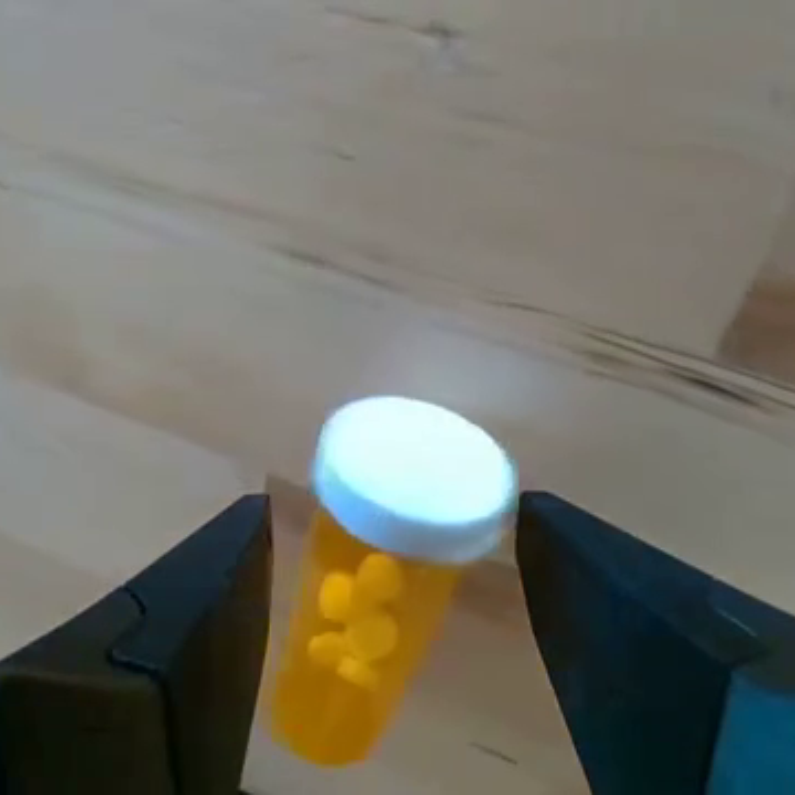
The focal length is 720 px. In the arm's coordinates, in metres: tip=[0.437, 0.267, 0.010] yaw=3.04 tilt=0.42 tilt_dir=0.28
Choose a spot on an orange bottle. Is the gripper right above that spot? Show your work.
Orange bottle: at (416, 473)
Spot straight below the gripper: (406, 520)
Gap right in the picture ~ 0.004 m
Gap up in the picture ~ 0.014 m
Picture right, in the arm's axes = (cos(yaw), sin(yaw)) = (cos(3.04), sin(3.04)) = (-0.995, 0.101)
Picture up, in the arm's axes = (-sin(yaw), cos(yaw)) = (-0.101, -0.995)
Move = gap right * picture right + gap up * picture up = 0.004 * (-0.995, 0.101) + 0.014 * (-0.101, -0.995) = (-0.005, -0.014) m
Target = tip + move = (0.437, 0.267) + (-0.005, -0.014) = (0.432, 0.253) m
Distance to move = sqrt((-0.005)**2 + (-0.014)**2) = 0.015 m
Lined up (within 0.02 m)? 0.015 < 0.02, so yes
